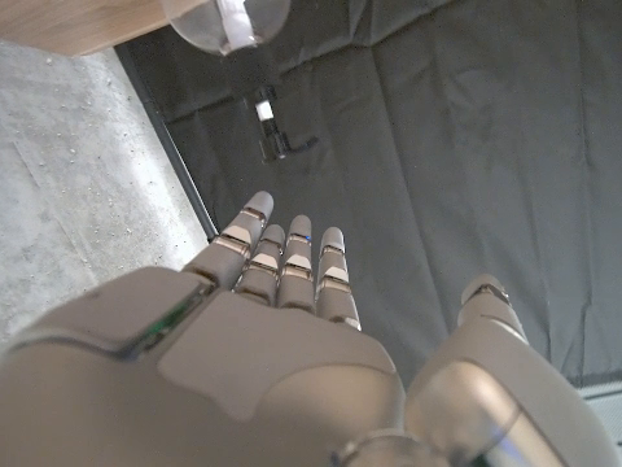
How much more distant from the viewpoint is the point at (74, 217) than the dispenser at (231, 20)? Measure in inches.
11.5 in.
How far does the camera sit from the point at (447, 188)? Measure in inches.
22.7 in.
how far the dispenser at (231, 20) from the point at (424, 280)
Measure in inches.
24.3 in.
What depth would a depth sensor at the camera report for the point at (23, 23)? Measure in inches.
16.0 in.
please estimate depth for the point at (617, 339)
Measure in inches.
25.6 in.
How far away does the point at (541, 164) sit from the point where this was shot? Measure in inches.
21.2 in.
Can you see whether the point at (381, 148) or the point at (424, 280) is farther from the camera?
The point at (424, 280).
